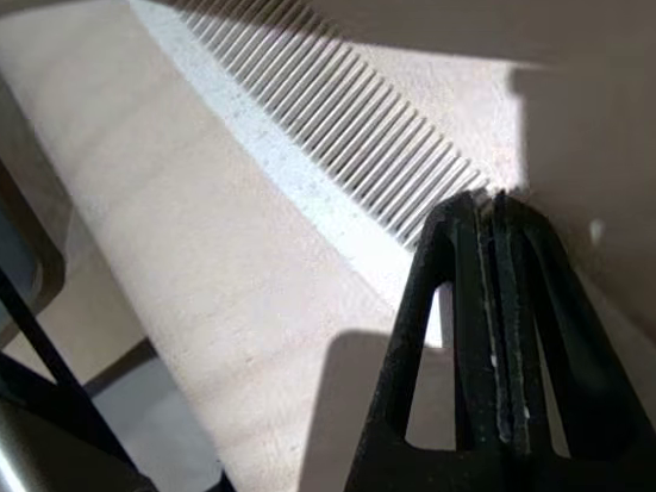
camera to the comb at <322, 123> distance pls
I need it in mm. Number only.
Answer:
138
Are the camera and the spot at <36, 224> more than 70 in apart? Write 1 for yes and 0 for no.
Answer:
0
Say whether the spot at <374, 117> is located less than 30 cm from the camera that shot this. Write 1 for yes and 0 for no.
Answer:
1
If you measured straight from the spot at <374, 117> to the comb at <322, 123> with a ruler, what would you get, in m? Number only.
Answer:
0.011
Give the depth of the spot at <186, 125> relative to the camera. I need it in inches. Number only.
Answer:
6.1
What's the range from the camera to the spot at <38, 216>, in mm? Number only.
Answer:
1165
